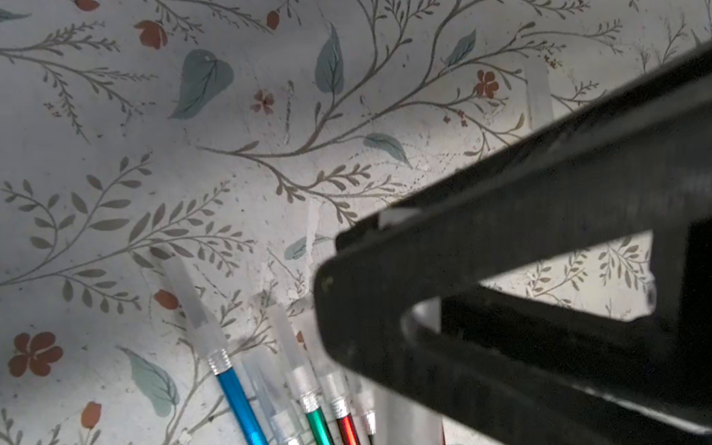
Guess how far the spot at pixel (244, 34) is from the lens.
approximately 22.7 centimeters
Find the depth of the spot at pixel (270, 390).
approximately 19.7 centimeters
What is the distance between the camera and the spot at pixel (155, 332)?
approximately 19.2 centimeters
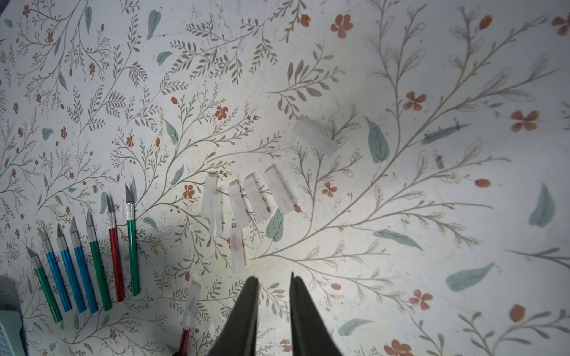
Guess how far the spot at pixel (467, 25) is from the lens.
approximately 13.4 centimeters
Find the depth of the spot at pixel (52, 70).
approximately 29.9 centimeters
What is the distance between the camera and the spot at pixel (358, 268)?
approximately 16.8 centimeters
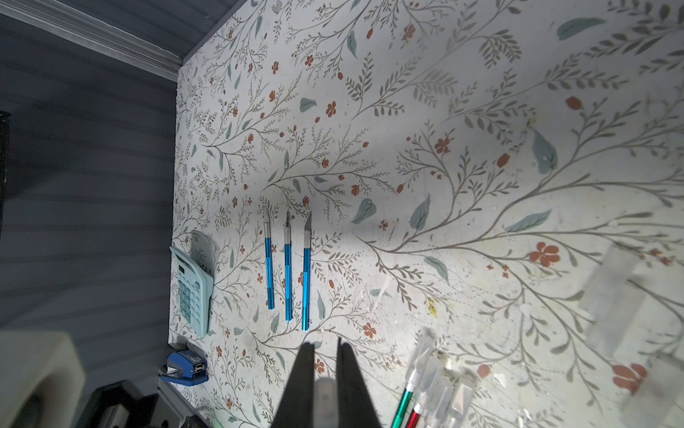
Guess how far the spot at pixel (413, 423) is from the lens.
approximately 23.5 centimeters
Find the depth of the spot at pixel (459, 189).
approximately 22.3 centimeters
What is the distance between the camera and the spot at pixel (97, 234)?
approximately 53.7 centimeters
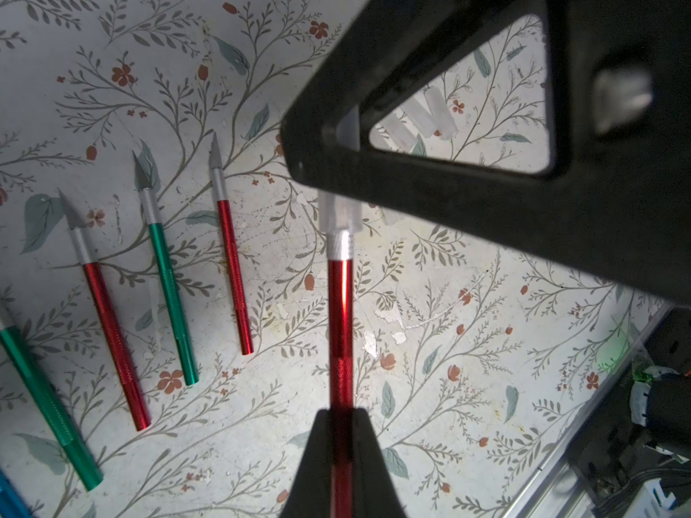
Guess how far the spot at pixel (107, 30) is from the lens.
approximately 17.9 centimeters
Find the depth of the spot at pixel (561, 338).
approximately 26.2 centimeters
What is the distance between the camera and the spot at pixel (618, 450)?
approximately 25.8 centimeters
